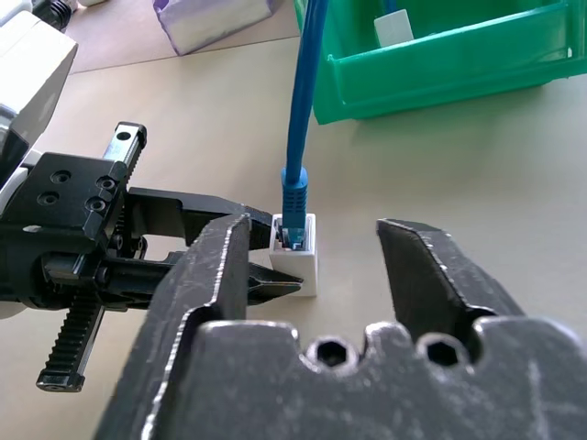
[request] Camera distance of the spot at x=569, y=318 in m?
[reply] 0.120 m from the camera.
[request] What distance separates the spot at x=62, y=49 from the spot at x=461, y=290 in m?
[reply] About 0.108 m.
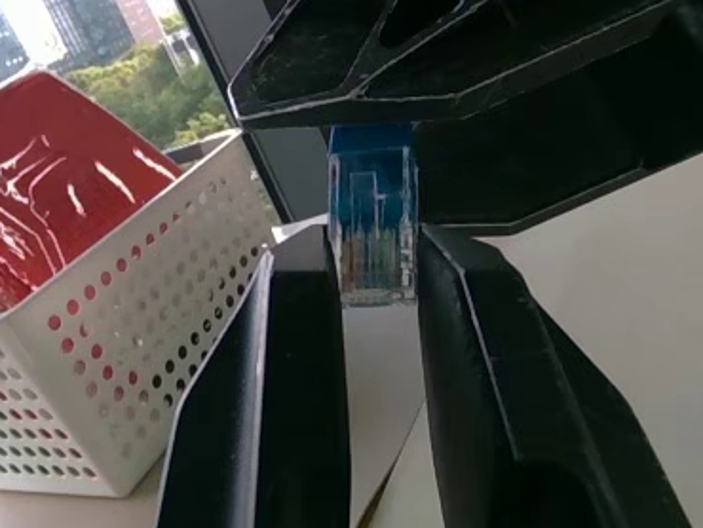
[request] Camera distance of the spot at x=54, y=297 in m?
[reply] 0.377 m from the camera.
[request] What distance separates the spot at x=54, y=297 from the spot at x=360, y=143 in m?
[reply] About 0.322 m.
